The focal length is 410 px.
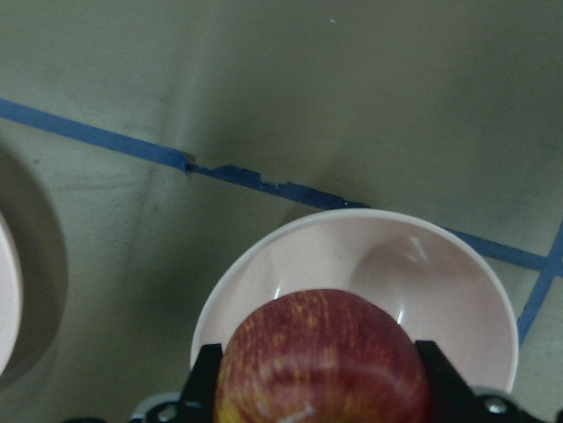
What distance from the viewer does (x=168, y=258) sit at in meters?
0.247

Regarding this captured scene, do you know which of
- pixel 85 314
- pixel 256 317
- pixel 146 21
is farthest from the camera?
pixel 85 314

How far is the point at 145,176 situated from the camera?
23.6 centimetres

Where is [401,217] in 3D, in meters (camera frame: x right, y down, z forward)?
(0.050, 0.003, 0.171)

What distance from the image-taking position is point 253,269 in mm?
238

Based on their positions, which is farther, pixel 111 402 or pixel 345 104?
pixel 111 402

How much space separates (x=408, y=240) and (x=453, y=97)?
8.4cm

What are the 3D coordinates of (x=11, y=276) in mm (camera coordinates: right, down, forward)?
(-143, 34, 219)

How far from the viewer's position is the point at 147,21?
0.218 meters

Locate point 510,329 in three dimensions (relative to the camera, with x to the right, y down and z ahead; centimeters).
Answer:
(10.6, 5.5, 18.8)

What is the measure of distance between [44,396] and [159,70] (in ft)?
0.718

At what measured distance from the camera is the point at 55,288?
249 millimetres

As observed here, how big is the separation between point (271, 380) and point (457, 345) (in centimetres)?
14.5

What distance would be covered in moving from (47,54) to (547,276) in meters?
0.319

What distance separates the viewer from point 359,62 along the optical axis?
224 millimetres

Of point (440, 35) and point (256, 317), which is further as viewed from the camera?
point (440, 35)

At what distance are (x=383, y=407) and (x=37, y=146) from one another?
0.732ft

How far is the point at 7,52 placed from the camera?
0.726 feet

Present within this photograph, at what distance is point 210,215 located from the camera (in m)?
0.241

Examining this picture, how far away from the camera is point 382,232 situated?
22.9cm

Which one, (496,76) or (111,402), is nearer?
(496,76)

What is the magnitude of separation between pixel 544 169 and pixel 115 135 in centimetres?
24.8

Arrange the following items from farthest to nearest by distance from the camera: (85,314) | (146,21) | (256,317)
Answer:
1. (85,314)
2. (146,21)
3. (256,317)
